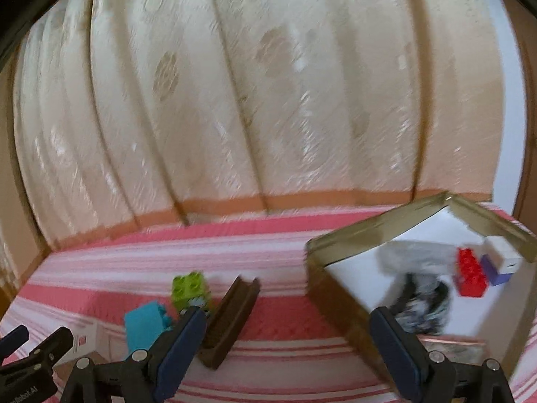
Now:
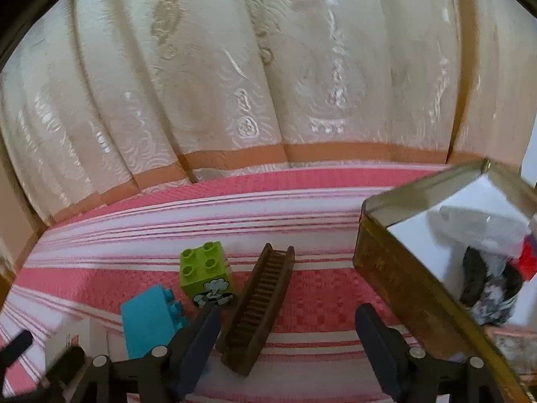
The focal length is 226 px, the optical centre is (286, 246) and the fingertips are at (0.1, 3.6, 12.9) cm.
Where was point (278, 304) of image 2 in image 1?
[243, 320]
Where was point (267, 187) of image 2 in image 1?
[246, 231]
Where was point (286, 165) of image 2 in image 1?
[264, 212]
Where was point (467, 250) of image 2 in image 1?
[406, 275]
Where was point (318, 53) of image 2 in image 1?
[289, 115]
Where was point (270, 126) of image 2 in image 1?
[250, 180]
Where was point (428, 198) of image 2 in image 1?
[381, 234]
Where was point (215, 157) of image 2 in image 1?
[205, 205]
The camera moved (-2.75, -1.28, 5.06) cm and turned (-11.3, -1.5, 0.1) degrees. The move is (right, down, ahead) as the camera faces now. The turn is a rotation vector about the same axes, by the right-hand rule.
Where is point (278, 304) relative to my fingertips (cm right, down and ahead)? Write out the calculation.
Same point in image 1: (243, 320)
Lens distortion: too large to triangulate
Depth ~ 14.5 cm
Right of the camera ~ -0.5 cm
Down from the camera ~ 3.9 cm
From the fingertips = (right, down, depth) - fingertips = (-0.5, 3.9, 14.5) - (0.1, 3.6, 12.9) = (-0.6, 0.3, 1.6) cm
Between the fingers? maybe
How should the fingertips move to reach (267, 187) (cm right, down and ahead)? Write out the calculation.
Same point in image 1: (246, 231)
Lens distortion: small
With the camera's turn undone = (246, 231) rotated by (11.3, 1.5, -0.1) degrees = (251, 185)
Parallax in x = 251 - 267 = -16 px
Pixels from centre = 251 - 286 = -35 px
Depth = (focal length * move right - pixels from centre * move ahead) / parallax = (226 * (-2.75) - (-35) * 5.06) / (-16) = (-621.5 - (-177.1)) / (-16) = -444.4 / (-16) = 27.8 cm
Right of the camera ~ -2.3 cm
Down from the camera ~ -7.5 cm
From the fingertips = (right, down, depth) - fingertips = (-2.3, -7.5, 27.8) - (0.1, 3.6, 12.9) = (-2.4, -11.1, 14.9) cm
Between the fingers? no
